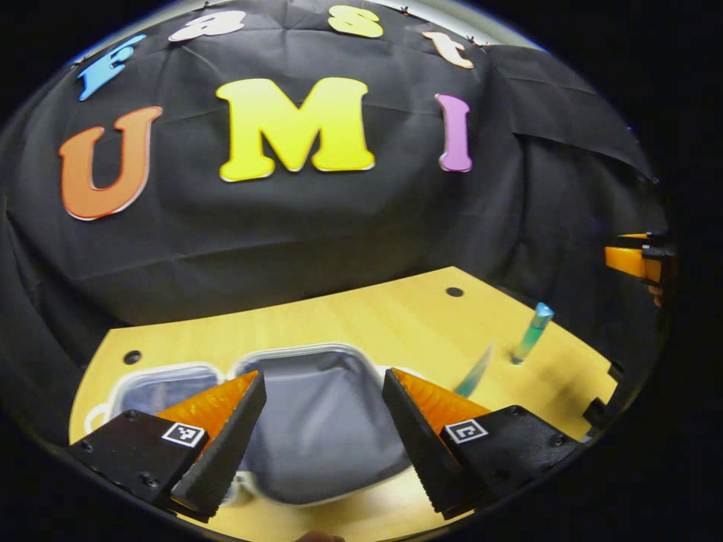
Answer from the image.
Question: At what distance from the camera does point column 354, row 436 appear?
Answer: Roughly 24.4 centimetres.

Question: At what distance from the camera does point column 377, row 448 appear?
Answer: Roughly 22.4 centimetres.

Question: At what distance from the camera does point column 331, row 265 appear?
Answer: Roughly 56.0 centimetres.

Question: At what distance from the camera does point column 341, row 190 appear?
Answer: Roughly 49.5 centimetres.

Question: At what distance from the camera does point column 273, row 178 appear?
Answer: Roughly 42.8 centimetres.

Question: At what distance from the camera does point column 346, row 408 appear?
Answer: Roughly 28.7 centimetres.

